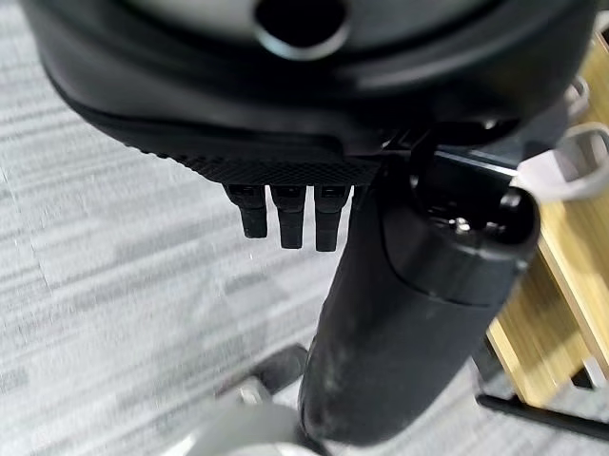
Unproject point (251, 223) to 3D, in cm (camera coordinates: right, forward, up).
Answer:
(-3.8, 16.2, 0.8)

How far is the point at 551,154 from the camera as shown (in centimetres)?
44.4

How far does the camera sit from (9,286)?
466 millimetres

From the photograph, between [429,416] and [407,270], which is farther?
[429,416]

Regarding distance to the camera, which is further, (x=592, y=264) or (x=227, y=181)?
(x=592, y=264)

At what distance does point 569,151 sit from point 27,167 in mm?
905

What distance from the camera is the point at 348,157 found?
0.062 m

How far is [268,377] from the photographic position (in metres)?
0.555

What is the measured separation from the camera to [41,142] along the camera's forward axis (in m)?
0.516

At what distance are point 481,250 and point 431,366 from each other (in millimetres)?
30

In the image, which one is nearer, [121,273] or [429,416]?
[121,273]

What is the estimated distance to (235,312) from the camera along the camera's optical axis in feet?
1.848

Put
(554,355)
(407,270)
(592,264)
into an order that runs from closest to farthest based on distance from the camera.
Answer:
(407,270), (592,264), (554,355)

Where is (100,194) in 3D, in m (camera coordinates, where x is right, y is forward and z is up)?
(-0.400, 0.530, 0.082)

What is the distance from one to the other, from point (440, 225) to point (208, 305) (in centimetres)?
56.5

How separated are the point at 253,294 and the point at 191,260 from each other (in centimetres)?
13.6

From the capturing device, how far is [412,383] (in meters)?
0.068

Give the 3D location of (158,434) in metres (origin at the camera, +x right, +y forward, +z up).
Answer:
(-0.274, 0.494, -0.336)

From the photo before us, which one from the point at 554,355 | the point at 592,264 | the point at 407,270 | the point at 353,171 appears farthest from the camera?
the point at 554,355

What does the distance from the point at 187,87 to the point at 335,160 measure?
0.030m

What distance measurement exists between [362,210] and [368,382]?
4.2 cm

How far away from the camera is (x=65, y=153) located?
52.5 centimetres

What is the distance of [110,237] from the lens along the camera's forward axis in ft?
1.717
